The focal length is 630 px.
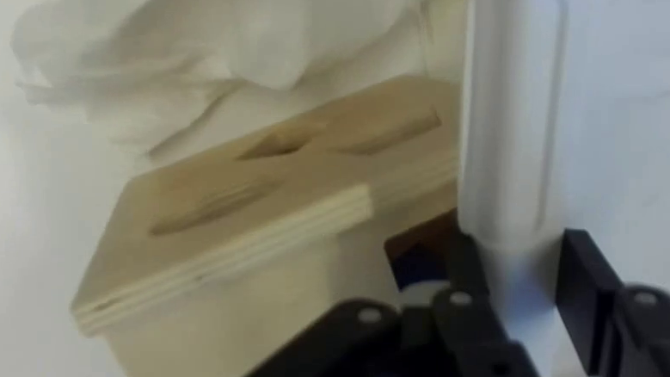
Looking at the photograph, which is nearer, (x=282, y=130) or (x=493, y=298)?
(x=493, y=298)

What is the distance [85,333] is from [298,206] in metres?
0.060

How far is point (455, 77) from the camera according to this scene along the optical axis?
31.8 cm

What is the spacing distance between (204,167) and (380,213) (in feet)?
0.353

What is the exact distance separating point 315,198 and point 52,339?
0.194 metres

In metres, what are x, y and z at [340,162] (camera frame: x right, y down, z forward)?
(0.002, -0.008, 0.197)

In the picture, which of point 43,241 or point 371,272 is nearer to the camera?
point 371,272

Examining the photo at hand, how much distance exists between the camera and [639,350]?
10.3cm

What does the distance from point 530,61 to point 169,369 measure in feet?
0.402

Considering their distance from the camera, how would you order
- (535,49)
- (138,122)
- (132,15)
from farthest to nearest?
(138,122)
(132,15)
(535,49)

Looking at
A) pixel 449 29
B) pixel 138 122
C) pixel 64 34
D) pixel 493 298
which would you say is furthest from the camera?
pixel 449 29

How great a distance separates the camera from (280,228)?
0.539 feet

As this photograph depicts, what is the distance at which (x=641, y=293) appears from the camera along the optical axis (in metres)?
0.123

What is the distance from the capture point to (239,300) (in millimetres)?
172

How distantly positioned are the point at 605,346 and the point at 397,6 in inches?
6.79

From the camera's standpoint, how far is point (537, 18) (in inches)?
5.21

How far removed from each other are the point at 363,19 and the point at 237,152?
0.074 meters

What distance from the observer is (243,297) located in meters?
0.173

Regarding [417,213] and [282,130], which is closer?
[417,213]

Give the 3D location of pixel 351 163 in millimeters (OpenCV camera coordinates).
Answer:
(5, -7, 190)

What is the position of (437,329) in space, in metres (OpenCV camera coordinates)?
(0.019, 0.026, 0.116)

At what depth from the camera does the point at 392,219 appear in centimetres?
17.5

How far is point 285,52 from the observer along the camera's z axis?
23.4 cm
